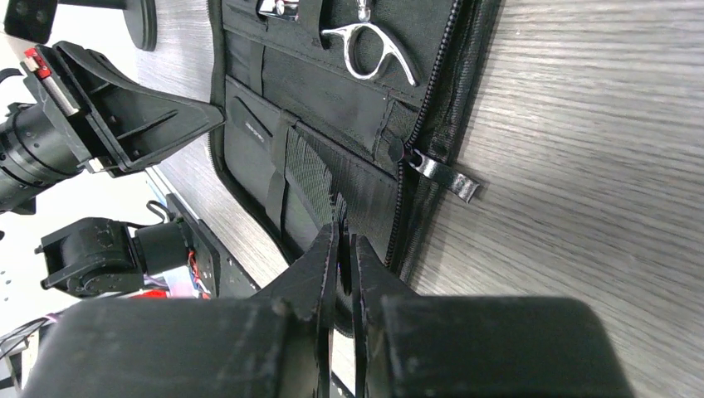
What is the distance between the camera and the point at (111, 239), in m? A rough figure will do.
0.41 meters.
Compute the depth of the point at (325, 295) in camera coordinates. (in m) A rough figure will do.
0.08 meters.
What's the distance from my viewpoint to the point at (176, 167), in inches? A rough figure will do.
20 inches.
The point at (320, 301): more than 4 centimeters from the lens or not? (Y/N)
Y.
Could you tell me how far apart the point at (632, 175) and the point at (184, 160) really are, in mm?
463 millimeters.
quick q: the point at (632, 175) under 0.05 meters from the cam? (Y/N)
N.
